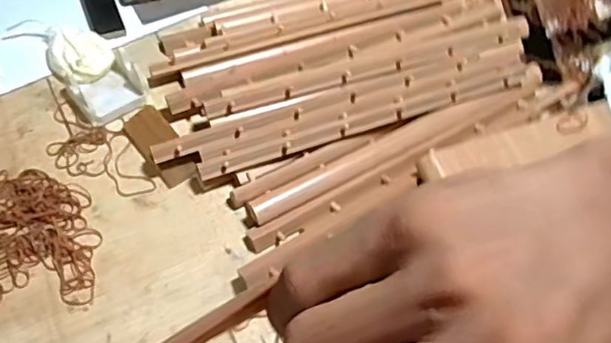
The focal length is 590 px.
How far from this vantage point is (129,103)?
0.984 meters

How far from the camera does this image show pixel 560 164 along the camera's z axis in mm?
184

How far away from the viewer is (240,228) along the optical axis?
874 millimetres

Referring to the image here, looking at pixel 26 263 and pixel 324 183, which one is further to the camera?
pixel 324 183

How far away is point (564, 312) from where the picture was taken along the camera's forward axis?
0.474 ft

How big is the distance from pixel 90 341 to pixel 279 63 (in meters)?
0.556

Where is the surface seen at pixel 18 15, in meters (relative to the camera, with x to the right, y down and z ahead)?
(-0.525, -0.282, 1.061)

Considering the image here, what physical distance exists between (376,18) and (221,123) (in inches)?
15.09

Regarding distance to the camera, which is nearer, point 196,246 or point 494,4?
point 196,246

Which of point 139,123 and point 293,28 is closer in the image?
point 139,123

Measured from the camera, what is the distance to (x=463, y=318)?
5.43 inches

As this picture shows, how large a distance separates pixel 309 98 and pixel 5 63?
0.529 meters

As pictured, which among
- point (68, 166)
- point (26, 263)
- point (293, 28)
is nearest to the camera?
point (26, 263)

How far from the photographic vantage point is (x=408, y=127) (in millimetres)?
973

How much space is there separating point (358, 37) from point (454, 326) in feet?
3.229

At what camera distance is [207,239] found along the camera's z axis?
0.864 m

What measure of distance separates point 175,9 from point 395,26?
16.99 inches

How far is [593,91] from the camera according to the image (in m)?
1.043

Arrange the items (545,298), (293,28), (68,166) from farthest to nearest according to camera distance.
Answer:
(293,28)
(68,166)
(545,298)

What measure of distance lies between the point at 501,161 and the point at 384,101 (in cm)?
20.6

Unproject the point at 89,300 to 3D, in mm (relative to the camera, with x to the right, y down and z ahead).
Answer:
(-302, 180, 787)

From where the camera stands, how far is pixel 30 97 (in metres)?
0.978

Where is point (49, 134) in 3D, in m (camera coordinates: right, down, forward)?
(-0.419, -0.060, 0.939)
